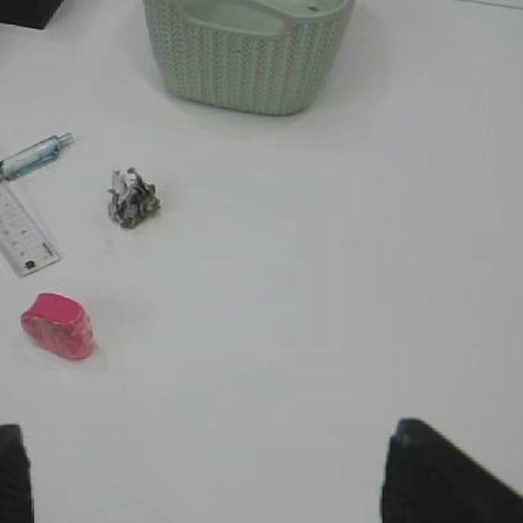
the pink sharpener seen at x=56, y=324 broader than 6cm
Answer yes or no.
No
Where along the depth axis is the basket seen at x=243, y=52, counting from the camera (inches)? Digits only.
18.7
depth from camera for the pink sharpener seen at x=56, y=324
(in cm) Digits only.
36.1
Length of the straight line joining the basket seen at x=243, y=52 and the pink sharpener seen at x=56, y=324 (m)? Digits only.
0.243
